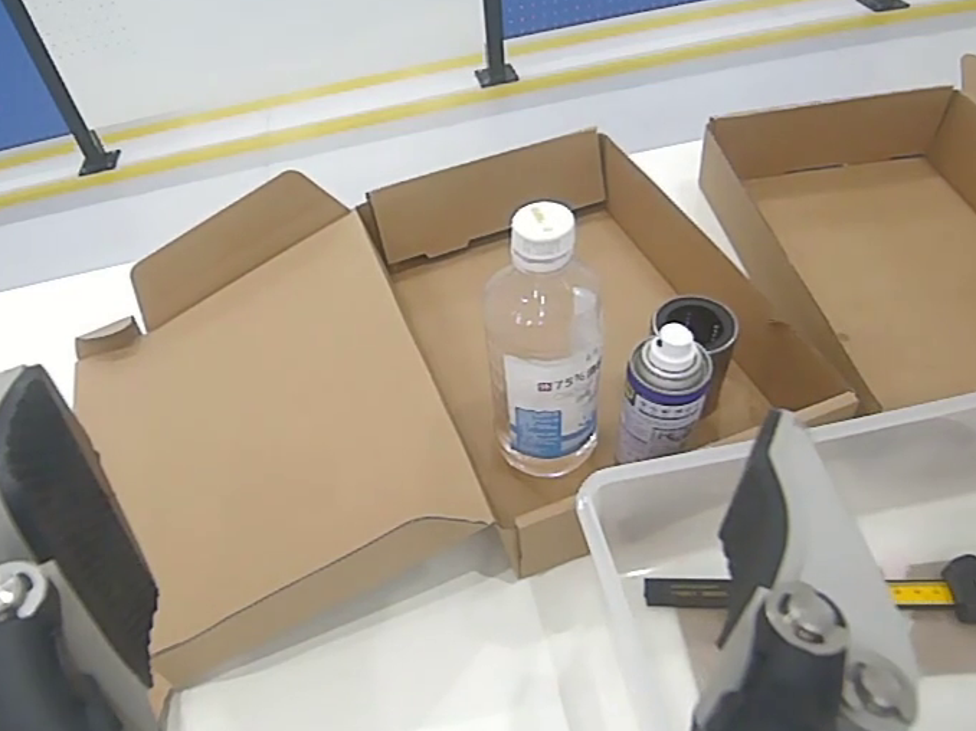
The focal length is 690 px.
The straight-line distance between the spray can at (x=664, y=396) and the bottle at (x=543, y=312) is 0.08 m.
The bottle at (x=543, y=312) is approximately 0.06 m in width.
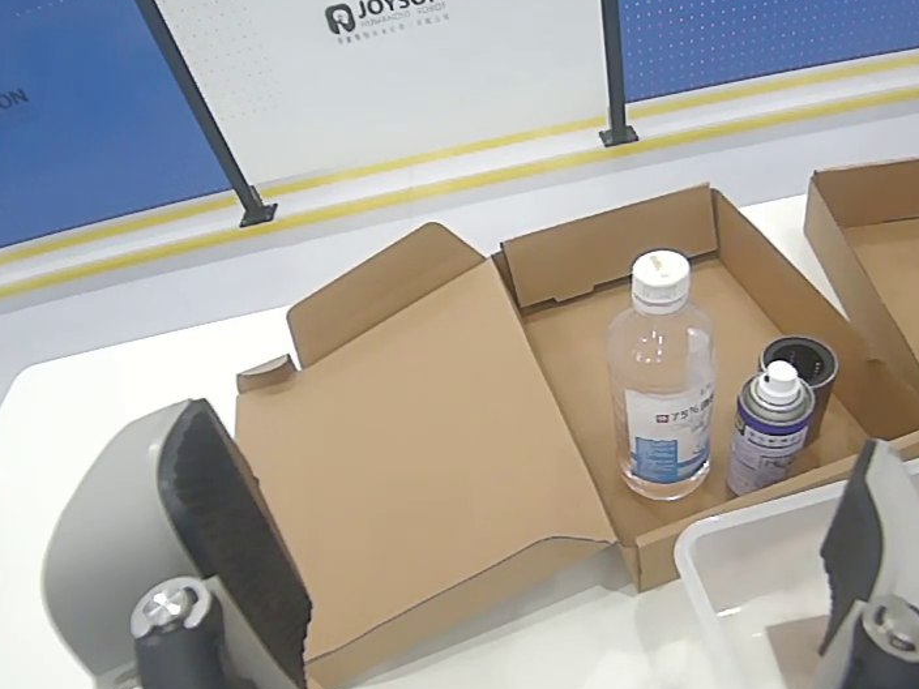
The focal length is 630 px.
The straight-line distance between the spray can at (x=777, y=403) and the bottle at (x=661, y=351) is 0.08 m.
